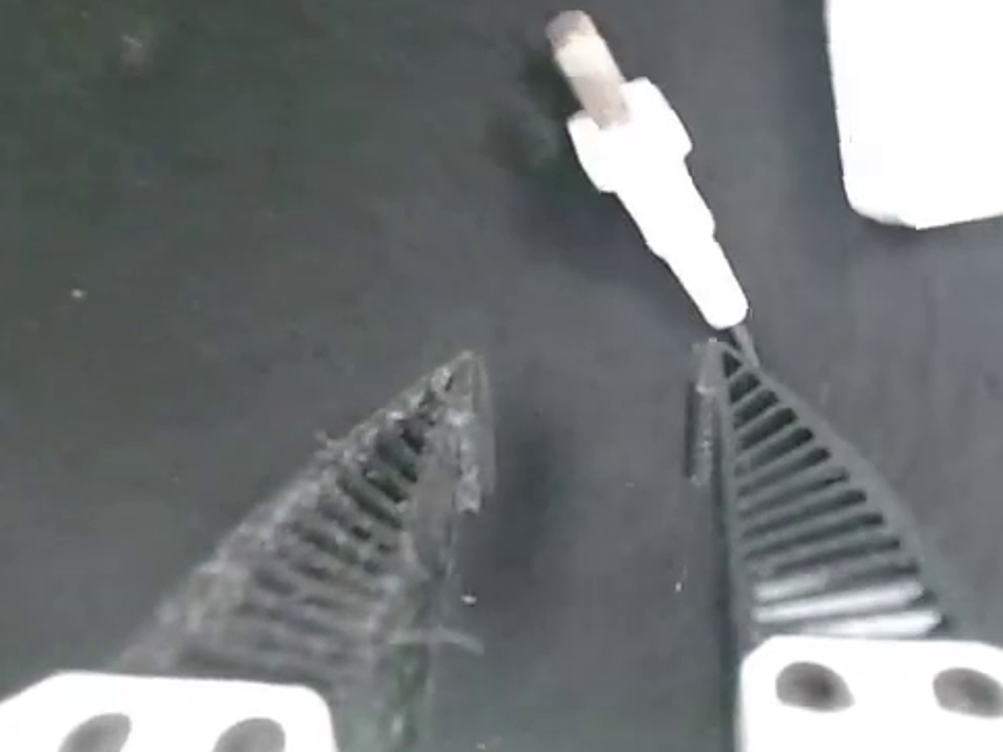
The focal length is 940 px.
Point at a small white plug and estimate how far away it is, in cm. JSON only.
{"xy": [647, 175], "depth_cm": 14.2}
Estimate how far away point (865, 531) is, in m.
0.098
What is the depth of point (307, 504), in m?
0.100
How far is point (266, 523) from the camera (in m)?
0.096
